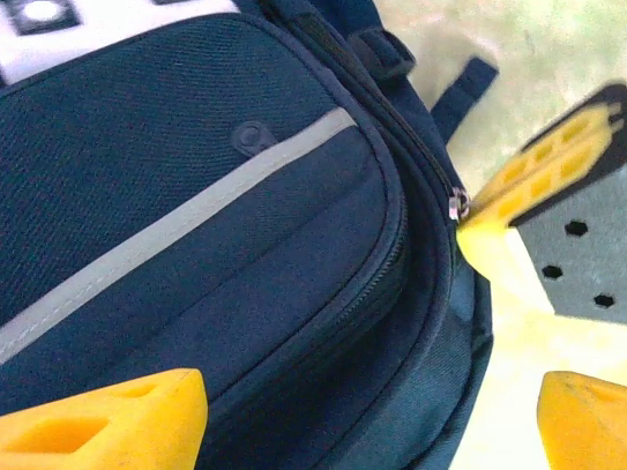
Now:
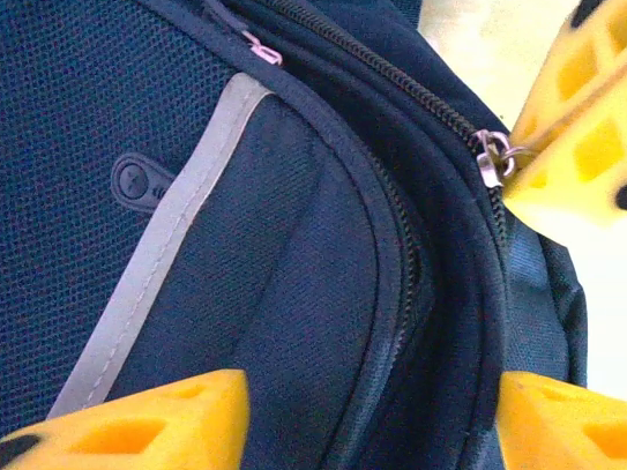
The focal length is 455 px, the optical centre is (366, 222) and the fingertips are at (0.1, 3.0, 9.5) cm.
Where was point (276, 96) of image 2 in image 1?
[359, 127]
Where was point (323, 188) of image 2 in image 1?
[366, 181]
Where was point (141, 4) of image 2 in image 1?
[294, 52]
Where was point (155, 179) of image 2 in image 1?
[265, 140]
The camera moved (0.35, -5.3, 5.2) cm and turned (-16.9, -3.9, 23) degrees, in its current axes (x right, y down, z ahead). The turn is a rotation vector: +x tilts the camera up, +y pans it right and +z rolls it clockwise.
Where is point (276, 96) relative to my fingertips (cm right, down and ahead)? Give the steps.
Match in image 1: (359, 127)
Lens distortion: small
Without the rotation = (359, 127) rotated by (16.9, 3.9, -23) degrees = (321, -17)
Disparity in y = -17 − 96 = -113 px
Pixels from centre = -17 − 222 = -239 px
Depth = (focal length × move down − pixels from centre × move ahead) ÷ disparity = (455 × (-5.3) − (-239) × 5.2) ÷ (-113) = (-2411.5 − (-1242.8)) ÷ (-113) = -1168.7 ÷ (-113) = 10.3 cm
Right of the camera = (x − centre x) × depth ÷ focal length = (276 − 366) × 10.3 ÷ 455 = -2.0 cm
Down from the camera = (y − centre y) × depth ÷ focal length = (96 − 222) × 10.3 ÷ 455 = -2.9 cm
From the fingertips = (right, down, depth) − fingertips = (-2.0, -2.9, 10.3) − (0.1, 3.0, 9.5) = (-2.1, -5.9, 0.8) cm
Would closing now pinch that exact spot? no
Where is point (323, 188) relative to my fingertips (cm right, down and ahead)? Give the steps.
Match in image 1: (366, 181)
Lens distortion: small
Without the rotation = (366, 181) rotated by (16.9, 3.9, -23) degrees = (352, 39)
Disparity in y = 39 − 188 = -149 px
Pixels from centre = 39 − 222 = -183 px
Depth = (focal length × move down − pixels from centre × move ahead) ÷ disparity = (455 × (-5.3) − (-183) × 5.2) ÷ (-149) = (-2411.5 − (-951.6)) ÷ (-149) = -1459.9 ÷ (-149) = 9.8 cm
Right of the camera = (x − centre x) × depth ÷ focal length = (323 − 366) × 9.8 ÷ 455 = -0.9 cm
Down from the camera = (y − centre y) × depth ÷ focal length = (188 − 222) × 9.8 ÷ 455 = -0.7 cm
From the fingertips = (right, down, depth) − fingertips = (-0.9, -0.7, 9.8) − (0.1, 3.0, 9.5) = (-1.0, -3.7, 0.3) cm
Would closing now pinch that exact spot? no
